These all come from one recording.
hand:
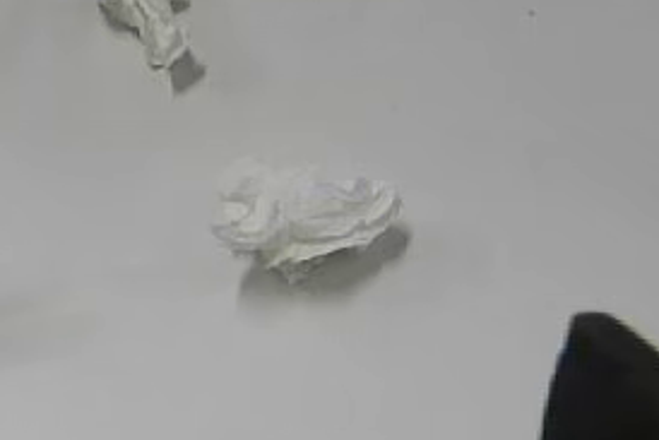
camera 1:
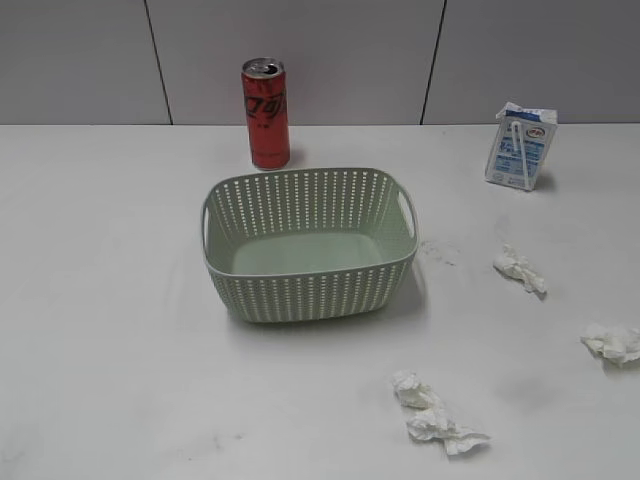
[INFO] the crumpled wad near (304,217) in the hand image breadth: 37 millimetres
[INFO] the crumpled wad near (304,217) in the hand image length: 52 millimetres
